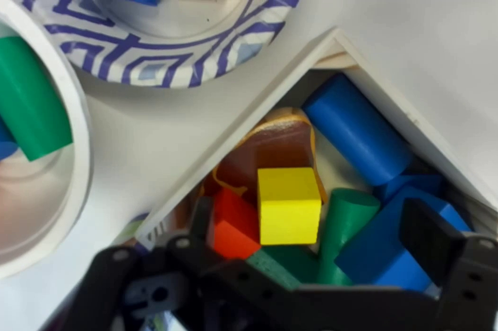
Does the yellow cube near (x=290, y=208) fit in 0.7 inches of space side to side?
No
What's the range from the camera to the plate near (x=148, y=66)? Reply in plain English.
From the viewpoint of this photo, the plate near (x=148, y=66) is 6.8 inches away.
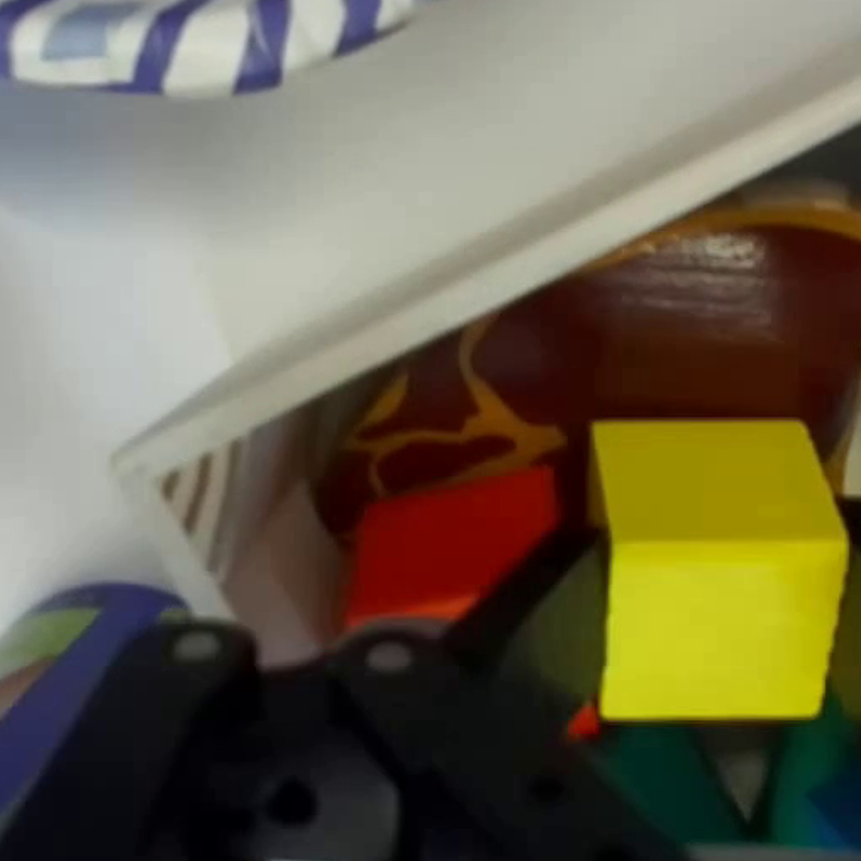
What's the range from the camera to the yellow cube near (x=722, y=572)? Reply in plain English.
From the viewpoint of this photo, the yellow cube near (x=722, y=572) is 5.9 inches away.
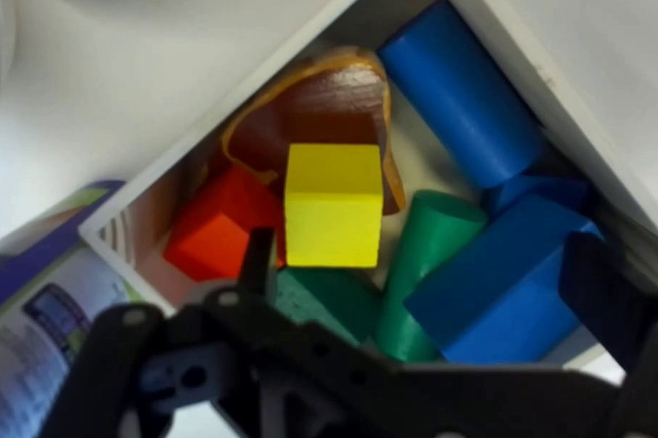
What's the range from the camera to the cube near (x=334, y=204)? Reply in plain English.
From the viewpoint of this photo, the cube near (x=334, y=204) is 6.4 inches away.
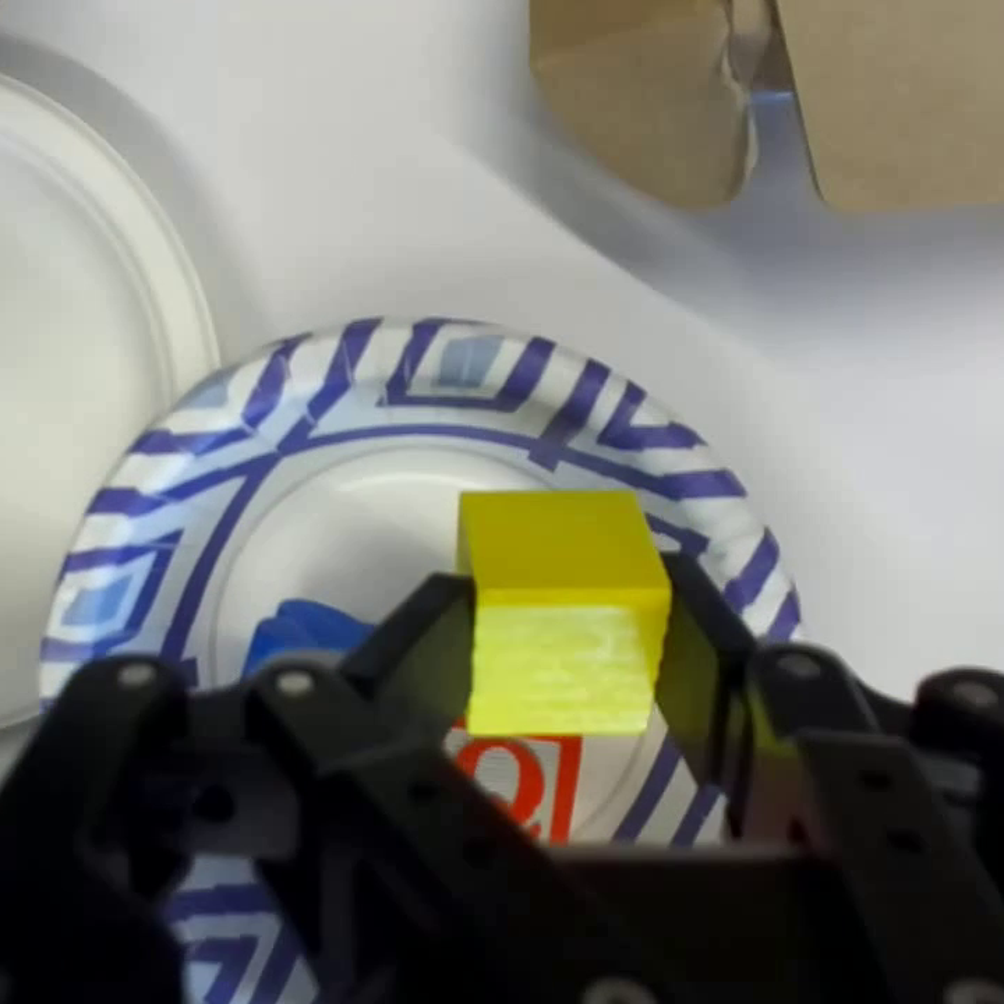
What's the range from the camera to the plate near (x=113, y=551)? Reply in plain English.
From the viewpoint of this photo, the plate near (x=113, y=551) is 8.0 inches away.
